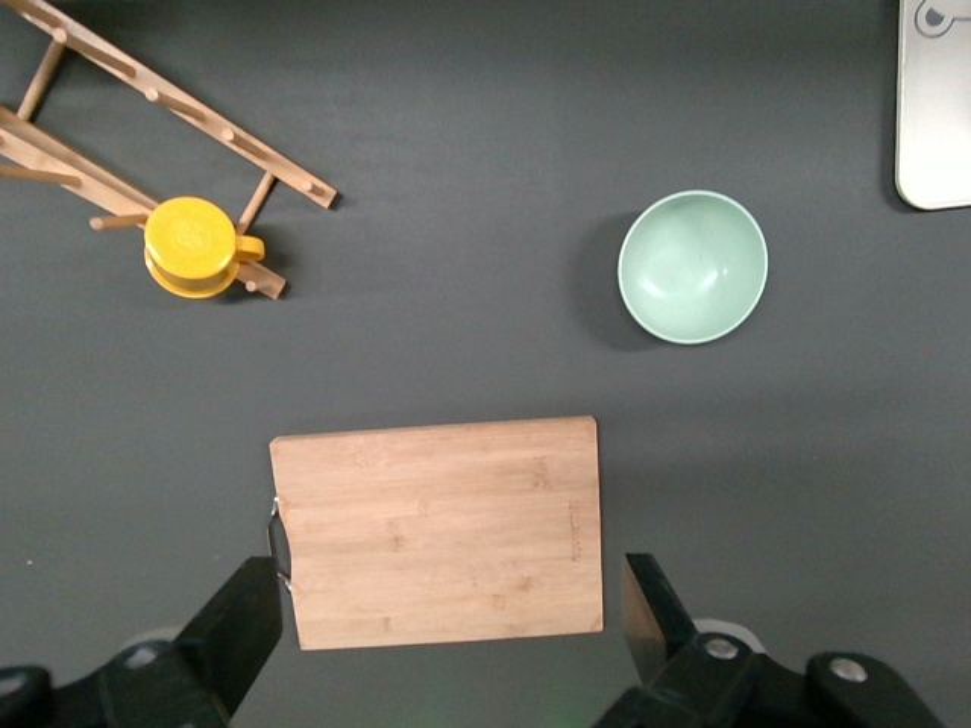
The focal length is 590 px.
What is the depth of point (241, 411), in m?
0.601
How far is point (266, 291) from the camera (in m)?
0.558
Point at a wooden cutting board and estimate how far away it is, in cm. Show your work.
Pixel: (449, 531)
Opposite edges: (288, 543), (599, 524)
Apparent span = √((599 − 288)² + (543 − 524)²) = 312 px
Physical span ≈ 32.5 cm
Depth = focal length × physical span ÷ apparent span = 590 × 32.5 ÷ 312 = 61.5 cm
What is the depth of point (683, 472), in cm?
61.5
